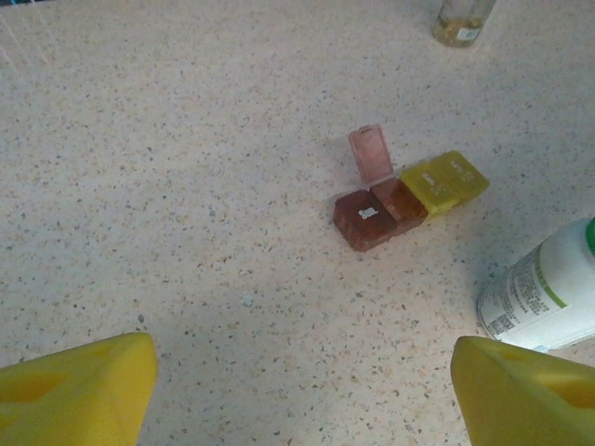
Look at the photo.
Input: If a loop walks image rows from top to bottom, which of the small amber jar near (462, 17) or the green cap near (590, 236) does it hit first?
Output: the small amber jar
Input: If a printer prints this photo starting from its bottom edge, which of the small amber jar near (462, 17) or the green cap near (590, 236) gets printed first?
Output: the green cap
